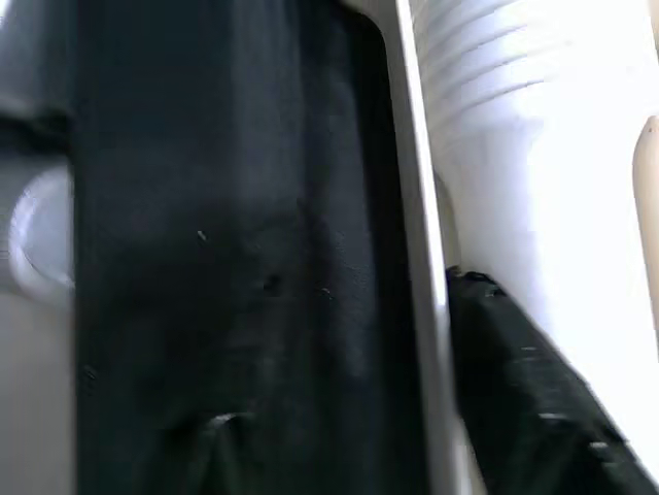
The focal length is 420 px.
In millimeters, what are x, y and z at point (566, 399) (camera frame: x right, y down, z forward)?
(34, 22, 60)

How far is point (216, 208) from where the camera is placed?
107mm

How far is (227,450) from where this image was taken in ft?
0.181

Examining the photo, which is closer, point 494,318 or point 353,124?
point 494,318

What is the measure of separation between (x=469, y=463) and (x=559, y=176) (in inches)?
2.41

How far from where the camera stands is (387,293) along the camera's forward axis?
98mm

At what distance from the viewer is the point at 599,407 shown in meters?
0.067

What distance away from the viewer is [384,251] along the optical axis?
101mm

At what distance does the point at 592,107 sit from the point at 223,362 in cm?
8.8

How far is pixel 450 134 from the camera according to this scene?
0.297 feet

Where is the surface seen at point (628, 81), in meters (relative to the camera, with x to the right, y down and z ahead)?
(0.060, -0.033, 0.086)

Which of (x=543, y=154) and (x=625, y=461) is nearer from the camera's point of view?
(x=625, y=461)

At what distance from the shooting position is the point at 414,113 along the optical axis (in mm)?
83

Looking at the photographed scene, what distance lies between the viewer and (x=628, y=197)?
0.087m

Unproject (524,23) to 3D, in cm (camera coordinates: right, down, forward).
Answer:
(4.1, -4.8, 9.0)

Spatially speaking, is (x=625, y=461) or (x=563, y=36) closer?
(x=625, y=461)

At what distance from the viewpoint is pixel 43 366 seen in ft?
0.349

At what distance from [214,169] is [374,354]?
0.201ft

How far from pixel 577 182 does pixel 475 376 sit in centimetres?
4.9

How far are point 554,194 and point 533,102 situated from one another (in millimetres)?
19
